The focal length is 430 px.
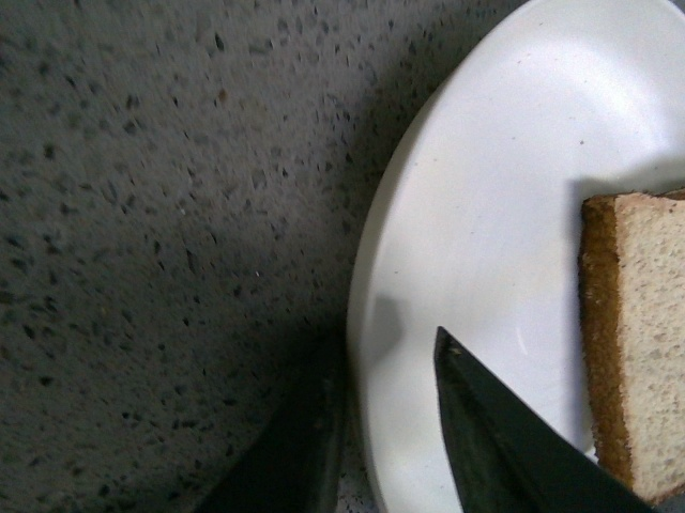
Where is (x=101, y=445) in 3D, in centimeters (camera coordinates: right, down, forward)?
(-4.5, 3.4, 7.9)

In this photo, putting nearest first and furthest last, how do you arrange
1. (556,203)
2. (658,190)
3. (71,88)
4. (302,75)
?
(71,88) → (302,75) → (556,203) → (658,190)

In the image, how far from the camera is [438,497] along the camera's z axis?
0.12m

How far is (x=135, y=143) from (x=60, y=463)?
0.06m

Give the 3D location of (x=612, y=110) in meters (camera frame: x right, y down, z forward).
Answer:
(0.088, -0.049, 0.137)

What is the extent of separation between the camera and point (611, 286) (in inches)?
4.88

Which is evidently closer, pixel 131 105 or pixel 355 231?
pixel 131 105

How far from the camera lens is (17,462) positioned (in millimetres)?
73

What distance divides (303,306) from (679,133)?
154 mm

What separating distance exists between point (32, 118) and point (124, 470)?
6.5 centimetres

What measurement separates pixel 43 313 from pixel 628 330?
0.15 meters

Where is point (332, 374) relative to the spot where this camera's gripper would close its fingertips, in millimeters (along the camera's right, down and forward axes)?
(-11, 1, -18)

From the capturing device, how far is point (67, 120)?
0.07 meters

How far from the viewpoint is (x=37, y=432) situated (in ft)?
0.24

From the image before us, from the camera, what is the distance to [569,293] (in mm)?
135

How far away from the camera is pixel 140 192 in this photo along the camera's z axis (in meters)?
0.08

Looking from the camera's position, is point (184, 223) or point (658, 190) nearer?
point (184, 223)

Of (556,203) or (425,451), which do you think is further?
(556,203)

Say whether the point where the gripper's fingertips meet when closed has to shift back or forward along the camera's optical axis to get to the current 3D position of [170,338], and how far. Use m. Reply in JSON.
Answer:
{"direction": "back", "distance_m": 0.018}

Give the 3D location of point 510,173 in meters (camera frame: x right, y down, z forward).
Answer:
(0.046, -0.025, 0.118)

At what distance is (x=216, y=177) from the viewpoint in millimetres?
83

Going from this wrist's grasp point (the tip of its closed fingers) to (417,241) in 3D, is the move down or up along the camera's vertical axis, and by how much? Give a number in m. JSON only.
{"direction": "up", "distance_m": 0.027}

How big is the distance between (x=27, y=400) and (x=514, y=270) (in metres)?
0.12

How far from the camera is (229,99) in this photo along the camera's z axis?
8.3 cm

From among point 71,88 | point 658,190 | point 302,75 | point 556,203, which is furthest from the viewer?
point 658,190

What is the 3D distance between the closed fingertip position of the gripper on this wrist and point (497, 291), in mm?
41

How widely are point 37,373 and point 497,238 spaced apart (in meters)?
0.11
